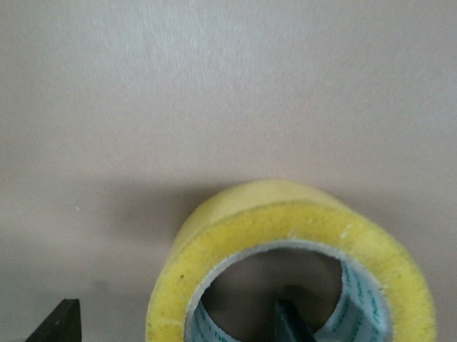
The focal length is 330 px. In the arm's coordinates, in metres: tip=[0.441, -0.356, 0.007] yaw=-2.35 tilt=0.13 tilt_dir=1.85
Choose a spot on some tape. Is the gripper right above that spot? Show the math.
Tape: pixel (266, 220)
Going straight down, the gripper lands at: (178, 306)
Offset right in the picture: about 0.037 m
Offset up in the picture: about 0.056 m
Picture right, in the arm's axes = (cos(yaw), sin(yaw)) = (cos(-2.35), sin(-2.35)) = (-0.703, -0.711)
Picture up, in the arm's axes = (-sin(yaw), cos(yaw)) = (0.711, -0.703)
Move = offset right * picture right + offset up * picture up = 0.037 * (-0.703, -0.711) + 0.056 * (0.711, -0.703) = (0.014, -0.066) m
New position = tip + move = (0.441, -0.356) + (0.014, -0.066) = (0.455, -0.422) m
Distance to move = sqrt(0.014^2 + (-0.066)^2) = 0.067 m
Lined up (within 0.02 m)? 0.067 >= 0.02, so no
